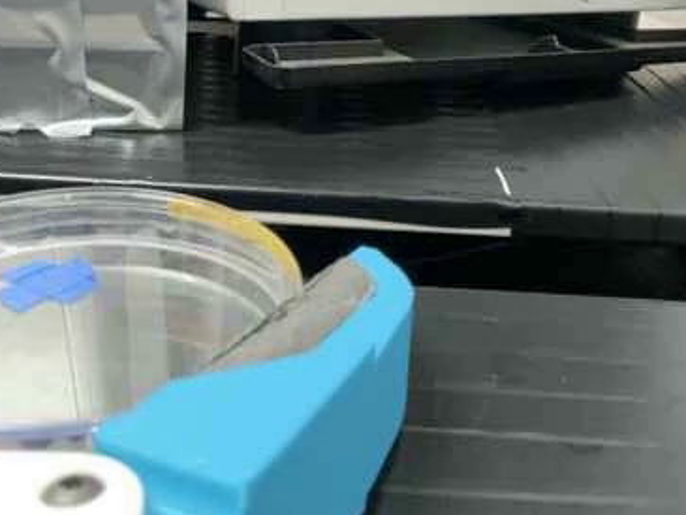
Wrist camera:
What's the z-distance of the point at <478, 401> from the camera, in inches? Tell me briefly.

Around 7.1 inches.

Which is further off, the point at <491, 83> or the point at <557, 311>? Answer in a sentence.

The point at <491, 83> sits farther back.

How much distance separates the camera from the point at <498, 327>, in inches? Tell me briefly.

Roughly 8.1 inches from the viewpoint.

